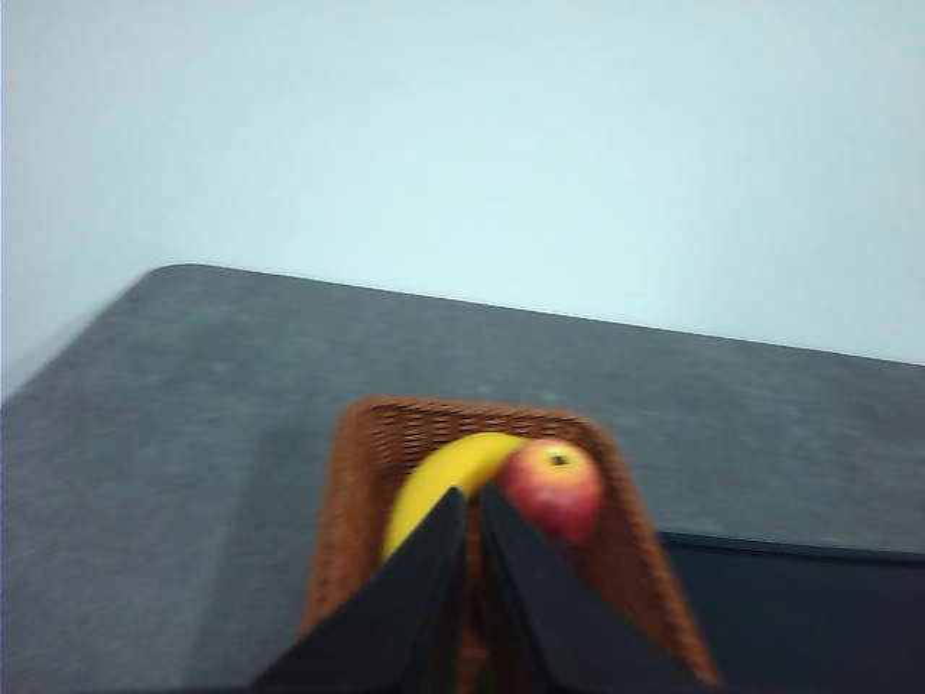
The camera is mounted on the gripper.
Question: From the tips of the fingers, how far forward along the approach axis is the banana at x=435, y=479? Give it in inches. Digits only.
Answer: 10.1

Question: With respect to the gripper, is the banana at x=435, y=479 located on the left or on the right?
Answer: left

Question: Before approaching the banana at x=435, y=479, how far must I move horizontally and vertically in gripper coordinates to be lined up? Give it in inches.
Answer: 1.0 left / 6.1 down

